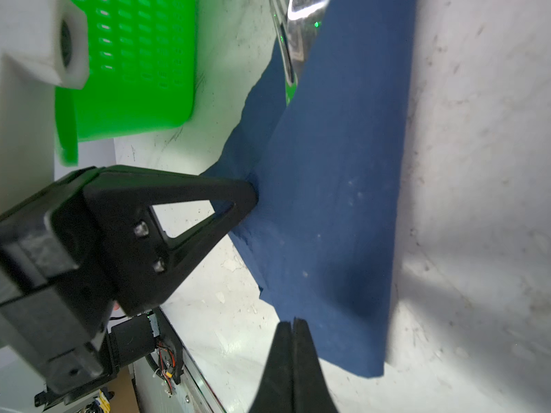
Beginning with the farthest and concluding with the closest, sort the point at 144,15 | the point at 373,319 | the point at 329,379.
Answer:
the point at 144,15, the point at 329,379, the point at 373,319

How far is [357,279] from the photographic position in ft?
0.364

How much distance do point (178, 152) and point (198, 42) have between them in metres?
0.108

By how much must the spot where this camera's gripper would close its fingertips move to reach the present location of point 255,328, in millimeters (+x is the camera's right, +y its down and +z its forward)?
(-21, 46, 100)

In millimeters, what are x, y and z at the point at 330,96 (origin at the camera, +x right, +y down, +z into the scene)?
(25, -46, 100)

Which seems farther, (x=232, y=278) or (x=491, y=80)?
(x=232, y=278)

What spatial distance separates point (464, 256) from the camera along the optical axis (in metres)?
0.081

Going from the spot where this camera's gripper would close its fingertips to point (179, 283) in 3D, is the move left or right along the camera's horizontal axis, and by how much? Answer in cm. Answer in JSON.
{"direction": "left", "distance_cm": 5.8}

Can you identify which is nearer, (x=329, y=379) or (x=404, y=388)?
(x=404, y=388)

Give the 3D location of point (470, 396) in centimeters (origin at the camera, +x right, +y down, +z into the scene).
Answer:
(7.6, 6.9, 8.7)

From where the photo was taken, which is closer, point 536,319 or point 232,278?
point 536,319

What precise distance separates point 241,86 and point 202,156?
0.272 ft

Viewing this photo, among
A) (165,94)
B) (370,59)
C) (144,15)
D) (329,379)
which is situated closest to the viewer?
(370,59)

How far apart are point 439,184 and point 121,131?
22.2cm

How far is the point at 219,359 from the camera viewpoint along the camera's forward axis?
0.257m

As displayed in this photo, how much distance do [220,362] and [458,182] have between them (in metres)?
0.273

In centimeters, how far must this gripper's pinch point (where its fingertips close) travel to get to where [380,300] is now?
4.5

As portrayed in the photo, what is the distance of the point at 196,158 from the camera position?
0.772ft

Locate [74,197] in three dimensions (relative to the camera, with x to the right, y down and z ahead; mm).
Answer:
(-81, -3, 100)

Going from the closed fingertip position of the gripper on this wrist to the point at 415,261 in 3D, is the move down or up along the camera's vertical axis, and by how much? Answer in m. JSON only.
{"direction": "up", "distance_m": 0.027}

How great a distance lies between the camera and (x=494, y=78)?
68 millimetres

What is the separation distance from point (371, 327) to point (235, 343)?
0.158 metres

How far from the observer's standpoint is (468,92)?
0.238ft

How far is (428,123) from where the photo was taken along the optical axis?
0.268 ft

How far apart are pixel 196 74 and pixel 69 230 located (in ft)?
0.561

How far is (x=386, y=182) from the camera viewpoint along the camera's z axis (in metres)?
0.094

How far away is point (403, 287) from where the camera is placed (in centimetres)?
9.8
